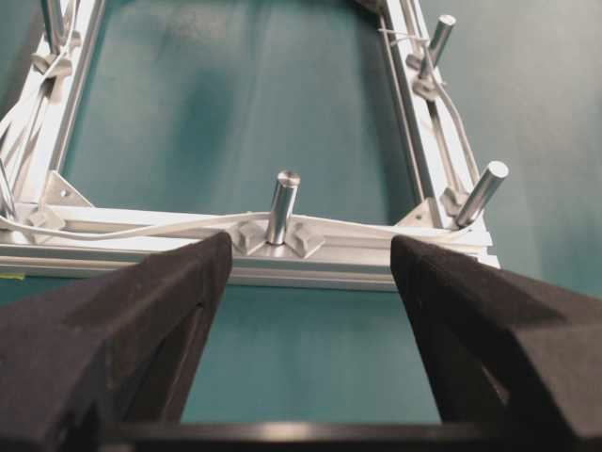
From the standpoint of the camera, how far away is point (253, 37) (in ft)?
1.703

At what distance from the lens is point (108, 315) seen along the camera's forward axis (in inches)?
3.63

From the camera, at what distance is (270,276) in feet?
1.160

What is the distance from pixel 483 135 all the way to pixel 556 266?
12.9 cm

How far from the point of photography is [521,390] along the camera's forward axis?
0.089 m

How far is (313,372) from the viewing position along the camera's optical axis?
1.102 feet

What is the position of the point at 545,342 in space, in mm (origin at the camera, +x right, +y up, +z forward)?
(38, -18, 88)

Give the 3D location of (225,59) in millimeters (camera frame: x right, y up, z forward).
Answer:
(-54, 134, 494)

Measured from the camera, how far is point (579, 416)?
0.080 metres

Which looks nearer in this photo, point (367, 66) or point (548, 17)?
point (367, 66)

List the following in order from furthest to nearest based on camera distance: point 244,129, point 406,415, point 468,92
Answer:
point 468,92 > point 244,129 > point 406,415

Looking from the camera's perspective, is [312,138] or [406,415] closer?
[406,415]

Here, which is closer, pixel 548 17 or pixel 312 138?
pixel 312 138

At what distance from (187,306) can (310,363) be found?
22.3cm

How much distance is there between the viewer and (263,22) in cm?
53.6

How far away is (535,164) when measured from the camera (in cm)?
47.9

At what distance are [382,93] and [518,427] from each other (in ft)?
1.436

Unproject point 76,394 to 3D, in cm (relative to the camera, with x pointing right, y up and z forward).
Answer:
(-3.1, -2.5, 8.7)

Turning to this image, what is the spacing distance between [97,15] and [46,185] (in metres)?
0.192

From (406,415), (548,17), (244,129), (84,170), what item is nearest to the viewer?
(406,415)

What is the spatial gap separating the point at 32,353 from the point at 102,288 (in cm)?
1.7

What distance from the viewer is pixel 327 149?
0.449m

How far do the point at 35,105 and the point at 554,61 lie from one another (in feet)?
1.539
